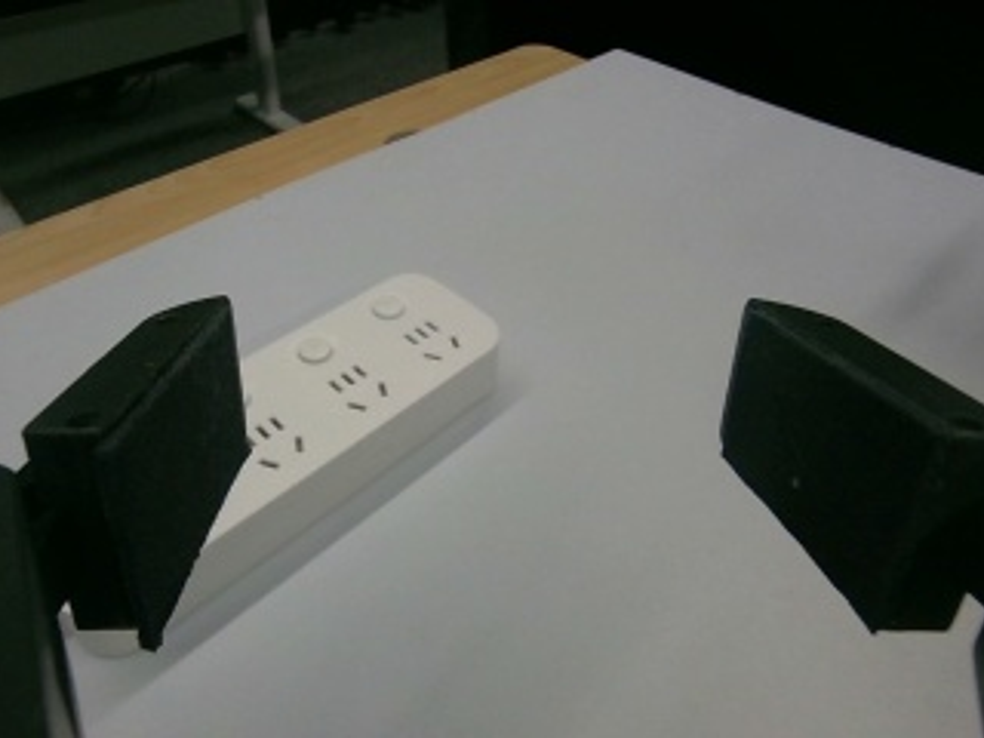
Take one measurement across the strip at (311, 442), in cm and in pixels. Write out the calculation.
True size ≈ 7.3 cm
Edge pixels: (249, 358), (349, 494)
Size in the image = sqrt((349 - 249)^2 + (494 - 358)^2) = 169 px
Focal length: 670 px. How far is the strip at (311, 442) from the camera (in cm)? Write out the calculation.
Distance = focal length * true size / size in the image = 670 * 7.3 / 169 = 28.9 cm
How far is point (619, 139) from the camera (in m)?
0.51
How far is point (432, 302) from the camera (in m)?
0.32
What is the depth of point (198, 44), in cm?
164.5
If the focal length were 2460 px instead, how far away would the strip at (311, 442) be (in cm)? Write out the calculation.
Distance = focal length * true size / size in the image = 2460 * 7.3 / 169 = 106.3 cm
